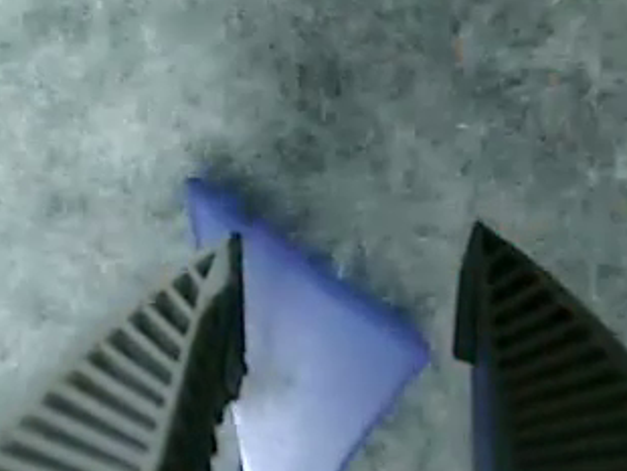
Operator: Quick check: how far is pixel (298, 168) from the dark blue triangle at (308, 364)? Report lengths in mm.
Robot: 29 millimetres
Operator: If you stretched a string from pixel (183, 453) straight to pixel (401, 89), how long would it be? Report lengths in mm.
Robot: 64 millimetres
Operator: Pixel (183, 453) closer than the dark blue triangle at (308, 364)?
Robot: yes
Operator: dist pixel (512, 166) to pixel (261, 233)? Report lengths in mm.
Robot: 41 millimetres
